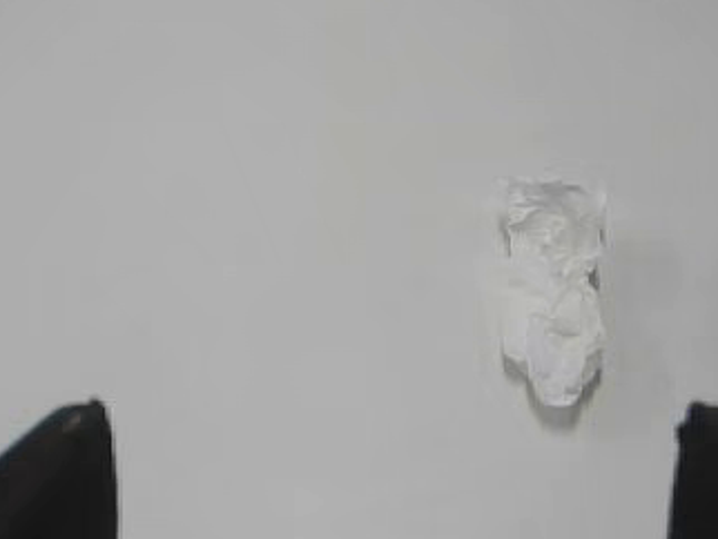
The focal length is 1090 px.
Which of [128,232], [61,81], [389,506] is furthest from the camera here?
[61,81]

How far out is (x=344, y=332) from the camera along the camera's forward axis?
0.431m

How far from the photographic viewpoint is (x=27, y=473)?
0.101 meters

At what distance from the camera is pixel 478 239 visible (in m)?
0.462

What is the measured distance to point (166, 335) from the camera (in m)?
0.430

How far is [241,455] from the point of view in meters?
0.397

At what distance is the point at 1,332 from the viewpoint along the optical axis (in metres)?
0.431

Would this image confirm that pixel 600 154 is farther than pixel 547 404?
Yes

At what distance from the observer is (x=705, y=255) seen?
18.03 inches

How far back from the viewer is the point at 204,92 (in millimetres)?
520

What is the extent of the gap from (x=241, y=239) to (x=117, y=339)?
2.68 inches

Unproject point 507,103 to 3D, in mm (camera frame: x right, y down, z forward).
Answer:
(71, -79, 517)

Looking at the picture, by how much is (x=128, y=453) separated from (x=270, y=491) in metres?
0.054

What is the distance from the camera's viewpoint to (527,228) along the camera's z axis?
443mm

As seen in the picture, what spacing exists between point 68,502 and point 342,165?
391 mm

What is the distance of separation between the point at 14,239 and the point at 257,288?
106 millimetres

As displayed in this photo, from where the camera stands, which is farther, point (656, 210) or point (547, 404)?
point (656, 210)

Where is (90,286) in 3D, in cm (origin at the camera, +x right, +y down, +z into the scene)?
(-10.9, 0.7, 44.5)

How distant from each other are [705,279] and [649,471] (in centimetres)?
9.6

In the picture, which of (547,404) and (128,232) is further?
(128,232)

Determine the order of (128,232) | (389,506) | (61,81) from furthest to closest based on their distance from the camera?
(61,81), (128,232), (389,506)

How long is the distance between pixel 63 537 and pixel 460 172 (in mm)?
396

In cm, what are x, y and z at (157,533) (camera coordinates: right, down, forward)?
(-6.8, 8.9, 37.8)
